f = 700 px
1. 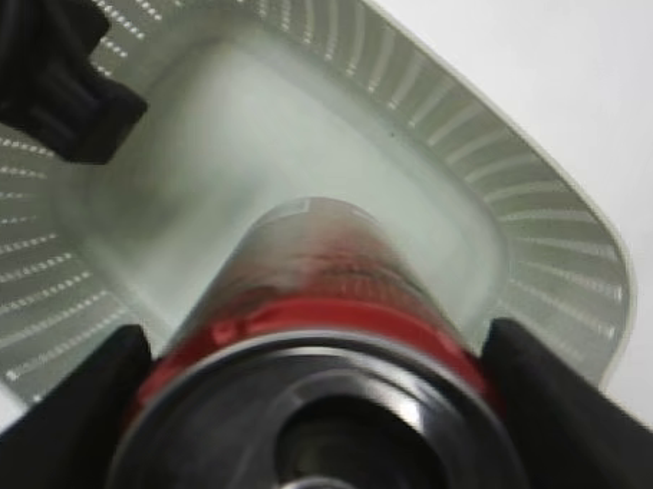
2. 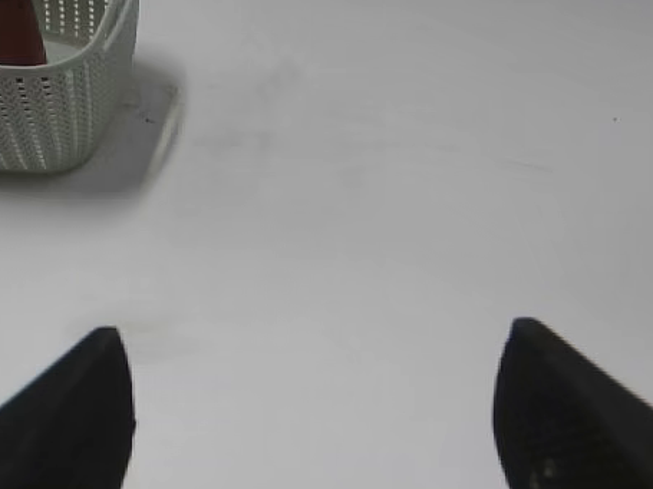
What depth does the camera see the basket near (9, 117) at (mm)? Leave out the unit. 370
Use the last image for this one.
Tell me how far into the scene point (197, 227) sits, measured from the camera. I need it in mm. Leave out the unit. 409
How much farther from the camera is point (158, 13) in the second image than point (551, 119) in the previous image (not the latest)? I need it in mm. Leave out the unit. 190
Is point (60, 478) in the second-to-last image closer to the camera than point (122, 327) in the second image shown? yep
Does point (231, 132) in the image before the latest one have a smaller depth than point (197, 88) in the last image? yep
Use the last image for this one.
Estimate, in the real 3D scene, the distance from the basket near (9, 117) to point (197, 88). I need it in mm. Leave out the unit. 146
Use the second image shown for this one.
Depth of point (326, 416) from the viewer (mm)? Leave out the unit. 341
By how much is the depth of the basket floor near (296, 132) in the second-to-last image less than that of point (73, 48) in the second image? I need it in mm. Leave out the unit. 155
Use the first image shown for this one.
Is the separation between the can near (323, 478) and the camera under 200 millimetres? yep
